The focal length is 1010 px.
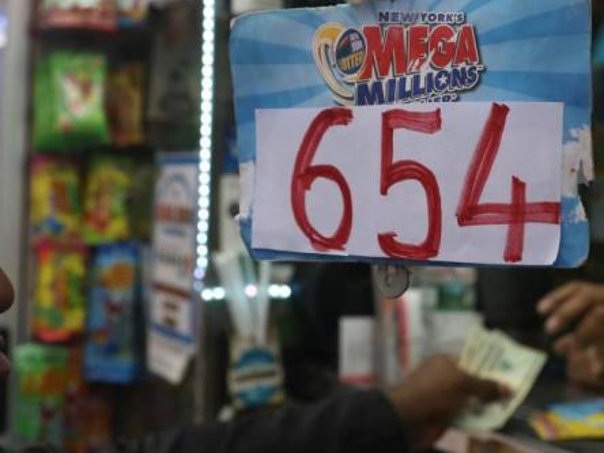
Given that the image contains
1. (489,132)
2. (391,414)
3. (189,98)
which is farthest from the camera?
(189,98)

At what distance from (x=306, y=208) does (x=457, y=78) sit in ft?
0.52

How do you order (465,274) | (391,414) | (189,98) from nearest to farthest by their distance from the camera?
(391,414) → (465,274) → (189,98)

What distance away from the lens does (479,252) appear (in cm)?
75

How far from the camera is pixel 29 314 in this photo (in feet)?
11.3

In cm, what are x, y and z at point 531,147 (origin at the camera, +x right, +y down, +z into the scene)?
(16, -6, 74)

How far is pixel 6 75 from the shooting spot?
337 centimetres

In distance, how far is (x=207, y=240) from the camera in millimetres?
2274

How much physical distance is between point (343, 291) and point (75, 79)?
4.86 ft

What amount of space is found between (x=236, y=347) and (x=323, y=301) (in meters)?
0.21

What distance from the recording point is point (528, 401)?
1.77 meters

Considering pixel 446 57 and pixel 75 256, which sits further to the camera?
pixel 75 256

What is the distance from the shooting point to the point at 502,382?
167 cm

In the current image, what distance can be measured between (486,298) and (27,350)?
1.71m

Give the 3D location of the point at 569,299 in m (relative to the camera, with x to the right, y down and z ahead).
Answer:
(0.46, 0.13, 1.79)

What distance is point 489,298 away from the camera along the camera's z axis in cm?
207

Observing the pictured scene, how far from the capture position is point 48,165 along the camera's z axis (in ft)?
10.9

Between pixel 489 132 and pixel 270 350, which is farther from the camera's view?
pixel 270 350

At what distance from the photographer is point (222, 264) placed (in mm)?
2219

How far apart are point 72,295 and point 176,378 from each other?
1.01m

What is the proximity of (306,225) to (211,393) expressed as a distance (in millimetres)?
1542

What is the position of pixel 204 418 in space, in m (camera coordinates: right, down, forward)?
(-0.22, 0.44, 2.30)

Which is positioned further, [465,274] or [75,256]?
[75,256]
